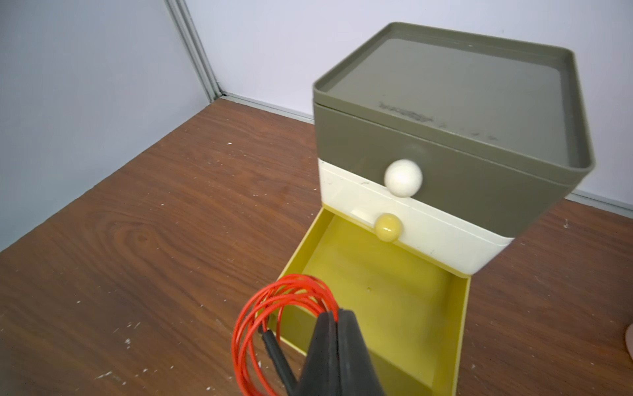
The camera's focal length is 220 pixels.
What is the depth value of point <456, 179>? about 17.0 centimetres
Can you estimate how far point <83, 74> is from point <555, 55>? about 72.4 centimetres
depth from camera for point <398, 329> about 27.6 centimetres
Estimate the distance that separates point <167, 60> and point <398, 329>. about 70.2 centimetres
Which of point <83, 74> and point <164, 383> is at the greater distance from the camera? point <83, 74>
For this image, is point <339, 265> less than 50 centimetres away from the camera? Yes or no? yes
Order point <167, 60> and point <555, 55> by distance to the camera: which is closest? point <555, 55>
